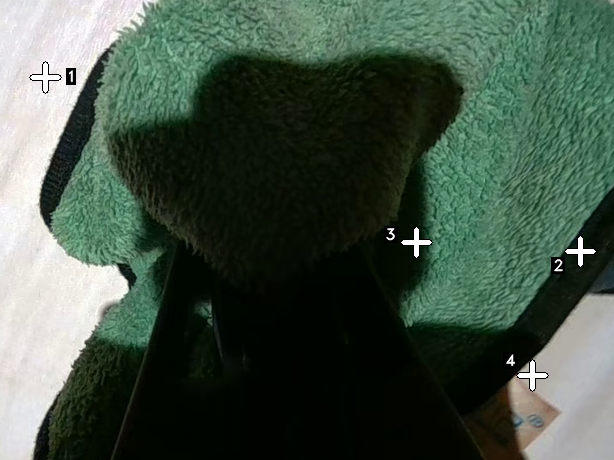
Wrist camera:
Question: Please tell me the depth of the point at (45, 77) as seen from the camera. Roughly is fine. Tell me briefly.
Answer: 0.15 m.

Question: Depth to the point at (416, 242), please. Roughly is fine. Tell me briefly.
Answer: The depth is 0.12 m.

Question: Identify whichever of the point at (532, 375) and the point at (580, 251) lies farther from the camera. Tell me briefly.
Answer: I think the point at (532, 375).

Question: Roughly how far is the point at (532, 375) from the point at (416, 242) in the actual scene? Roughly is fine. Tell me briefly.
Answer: About 0.08 m apart.

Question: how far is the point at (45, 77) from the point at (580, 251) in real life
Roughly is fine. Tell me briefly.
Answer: Somewhere around 0.14 m.

